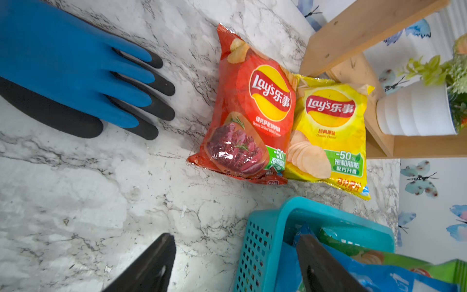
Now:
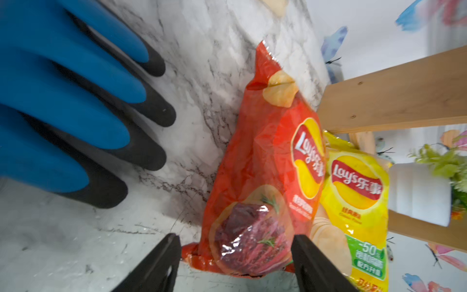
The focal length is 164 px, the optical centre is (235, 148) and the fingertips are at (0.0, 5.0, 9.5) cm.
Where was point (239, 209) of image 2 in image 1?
[219, 129]
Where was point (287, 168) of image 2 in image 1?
[246, 100]
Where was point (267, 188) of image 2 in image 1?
[233, 114]
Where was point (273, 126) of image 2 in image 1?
[234, 77]
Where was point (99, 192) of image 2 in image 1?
[144, 128]
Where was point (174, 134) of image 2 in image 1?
[178, 100]
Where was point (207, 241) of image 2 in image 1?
[203, 149]
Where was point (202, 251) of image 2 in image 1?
[201, 155]
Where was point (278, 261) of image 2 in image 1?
[257, 162]
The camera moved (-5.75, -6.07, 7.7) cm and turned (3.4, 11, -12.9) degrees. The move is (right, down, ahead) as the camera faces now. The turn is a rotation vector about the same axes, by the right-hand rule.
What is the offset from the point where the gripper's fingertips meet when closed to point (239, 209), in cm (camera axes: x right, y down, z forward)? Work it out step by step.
Match in image 1: (219, 129)
Lens distortion: small
Without the rotation = (219, 129) rotated by (-3.4, -11, 12.9) degrees = (190, 131)
Parallax in y = 131 − 209 = -78 px
Pixels from centre = 131 − 148 = -17 px
Depth = (focal length × move down − pixels from centre × move ahead) / parallax = (164 × (-6.07) − (-17) × 7.7) / (-78) = (-995.48 − (-130.9)) / (-78) = -864.58 / (-78) = 11.1 cm
Right of the camera ≈ 0.3 cm
Down from the camera ≈ 3.9 cm
Offset = (right, down, depth) − fingertips = (0.3, 3.9, 11.1) − (0.0, 5.0, 9.5) = (0.3, -1.1, 1.6) cm
Between the fingers? no
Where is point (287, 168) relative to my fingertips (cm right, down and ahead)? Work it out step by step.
Match in image 1: (246, 100)
Lens distortion: small
Without the rotation = (246, 100) rotated by (-3.4, -11, 12.9) degrees = (224, 110)
Parallax in x = 224 − 287 = -63 px
Pixels from centre = 224 − 235 = -11 px
Depth = (focal length × move right − pixels from centre × move ahead) / parallax = (164 × (-5.75) − (-11) × 7.7) / (-63) = (-943 − (-84.7)) / (-63) = -858.3 / (-63) = 13.6 cm
Right of the camera ≈ 4.3 cm
Down from the camera ≈ 1.5 cm
Offset = (right, down, depth) − fingertips = (4.3, 1.5, 13.6) − (0.0, 5.0, 9.5) = (4.3, -3.5, 4.1) cm
Between the fingers? no
